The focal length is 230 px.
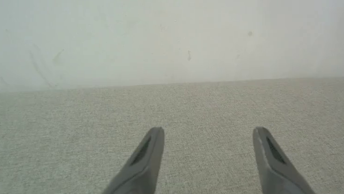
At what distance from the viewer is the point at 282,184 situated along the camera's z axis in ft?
0.23

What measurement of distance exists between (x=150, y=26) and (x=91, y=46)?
0.358 feet

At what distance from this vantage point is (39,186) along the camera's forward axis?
179 millimetres

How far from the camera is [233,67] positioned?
50.3 cm

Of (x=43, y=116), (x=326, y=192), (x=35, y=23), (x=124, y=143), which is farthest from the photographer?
(x=35, y=23)

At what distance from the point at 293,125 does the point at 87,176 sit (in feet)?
0.71

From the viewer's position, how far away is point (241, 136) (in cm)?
22.8

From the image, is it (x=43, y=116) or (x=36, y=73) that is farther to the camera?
(x=36, y=73)

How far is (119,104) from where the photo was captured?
289mm

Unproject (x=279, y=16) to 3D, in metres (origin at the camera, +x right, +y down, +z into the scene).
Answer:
(0.225, -0.172, 0.460)

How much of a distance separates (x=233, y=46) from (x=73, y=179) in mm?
398

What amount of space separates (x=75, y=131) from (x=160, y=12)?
0.896 ft

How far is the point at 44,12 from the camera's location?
40.8 cm

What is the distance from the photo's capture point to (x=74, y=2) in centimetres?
40.6

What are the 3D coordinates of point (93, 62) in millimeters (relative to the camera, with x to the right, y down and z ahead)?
(-141, -61, 457)

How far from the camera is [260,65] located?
50.8cm

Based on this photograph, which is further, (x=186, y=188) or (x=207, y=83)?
(x=207, y=83)

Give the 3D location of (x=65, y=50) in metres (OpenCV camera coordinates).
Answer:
(-0.180, -0.078, 0.441)

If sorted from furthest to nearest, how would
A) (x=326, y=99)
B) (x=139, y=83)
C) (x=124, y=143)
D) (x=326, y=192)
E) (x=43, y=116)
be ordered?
(x=139, y=83)
(x=326, y=99)
(x=43, y=116)
(x=124, y=143)
(x=326, y=192)

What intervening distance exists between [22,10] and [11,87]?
0.459 feet

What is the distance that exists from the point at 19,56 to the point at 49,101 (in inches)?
7.44

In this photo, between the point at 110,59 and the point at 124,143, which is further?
the point at 110,59

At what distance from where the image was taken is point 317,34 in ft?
1.60
